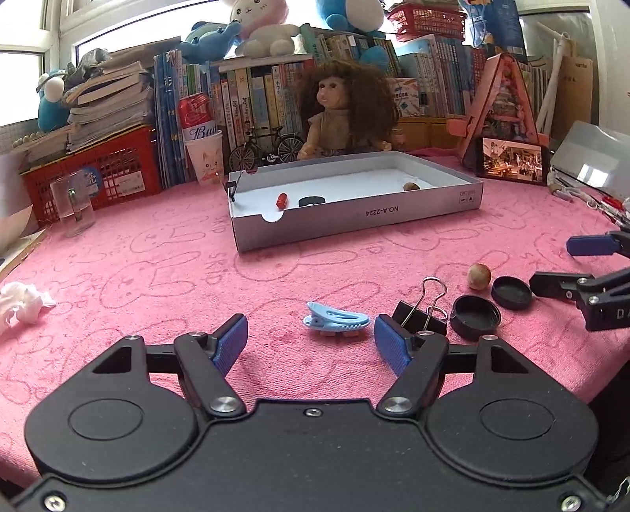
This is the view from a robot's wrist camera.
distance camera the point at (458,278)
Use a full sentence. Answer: The picture puts the point at (458,278) at a depth of 212 millimetres.
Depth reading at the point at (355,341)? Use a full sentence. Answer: The point at (355,341) lies at roughly 167 millimetres from the camera.
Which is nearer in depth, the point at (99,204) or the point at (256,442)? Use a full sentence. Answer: Between the point at (99,204) and the point at (256,442), the lens is nearest to the point at (256,442).
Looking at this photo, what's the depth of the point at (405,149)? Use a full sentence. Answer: The point at (405,149) lies at roughly 646 millimetres from the camera.
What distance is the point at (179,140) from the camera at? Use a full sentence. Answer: The point at (179,140) is at a depth of 541 millimetres.
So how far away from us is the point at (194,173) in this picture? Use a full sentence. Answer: From the look of it, the point at (194,173) is 578 millimetres from the camera.
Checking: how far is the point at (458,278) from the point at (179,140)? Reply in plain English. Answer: Straight-line distance, the point at (458,278) to the point at (179,140): 572 millimetres.
